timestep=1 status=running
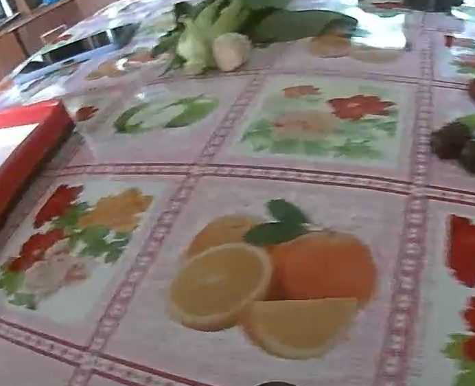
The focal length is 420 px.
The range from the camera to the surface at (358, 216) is 19.1 centimetres.
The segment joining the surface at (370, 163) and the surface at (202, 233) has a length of 9.5 centimetres.
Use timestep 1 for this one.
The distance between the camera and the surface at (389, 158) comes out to 21.8 centimetres.
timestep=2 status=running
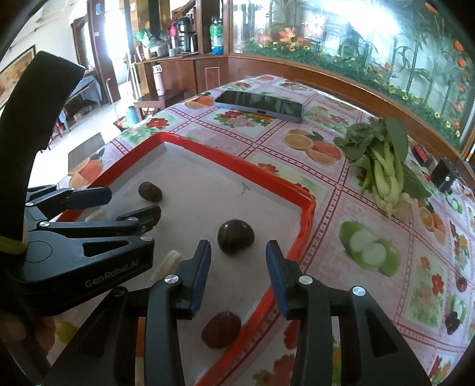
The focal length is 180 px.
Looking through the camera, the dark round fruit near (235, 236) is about 13.1 centimetres away.
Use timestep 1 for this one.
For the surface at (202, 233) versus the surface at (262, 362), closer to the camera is the surface at (262, 362).
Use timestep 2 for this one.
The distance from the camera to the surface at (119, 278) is 7.1 centimetres.
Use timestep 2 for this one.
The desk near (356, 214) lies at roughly 16.7 centimetres from the camera.
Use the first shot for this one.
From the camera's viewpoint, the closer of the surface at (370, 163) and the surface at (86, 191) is the surface at (370, 163).
